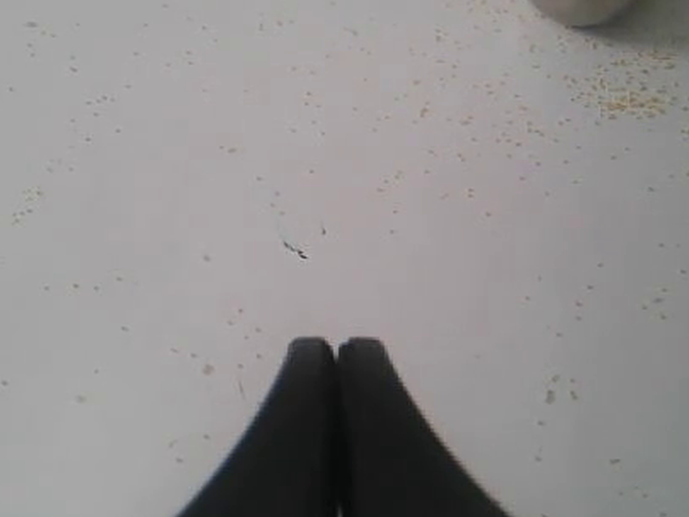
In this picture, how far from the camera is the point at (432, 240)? Approx. 15.9 inches
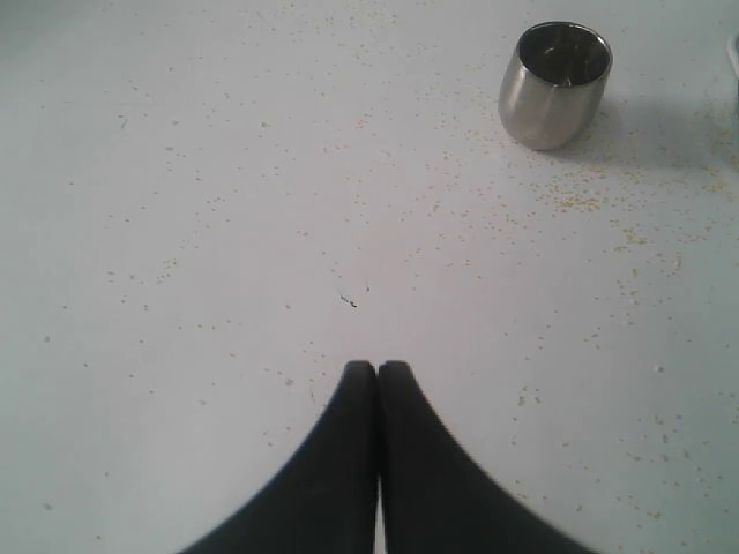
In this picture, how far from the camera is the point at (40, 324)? Approx. 15.6 inches
